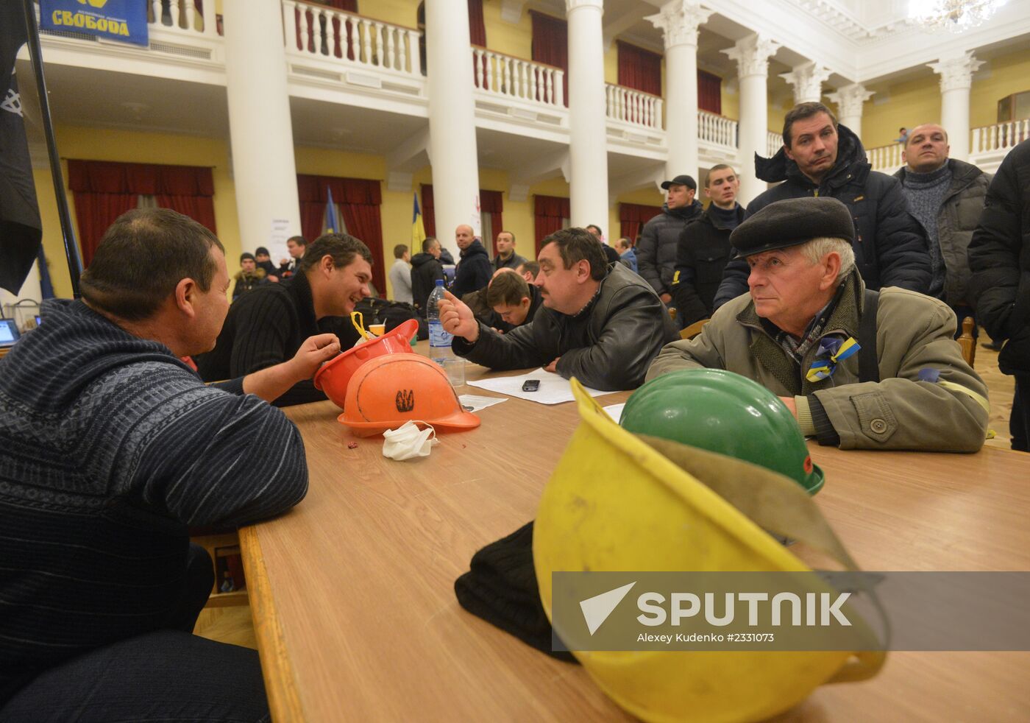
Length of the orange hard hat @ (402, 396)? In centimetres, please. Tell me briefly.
29 cm end to end.
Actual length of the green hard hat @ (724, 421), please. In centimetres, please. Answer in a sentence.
I'd guess 24 cm.
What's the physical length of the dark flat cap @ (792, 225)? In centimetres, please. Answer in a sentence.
I'd put the dark flat cap @ (792, 225) at 25 cm.
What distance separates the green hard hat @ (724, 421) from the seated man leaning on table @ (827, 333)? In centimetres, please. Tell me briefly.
Around 72 cm, point to point.
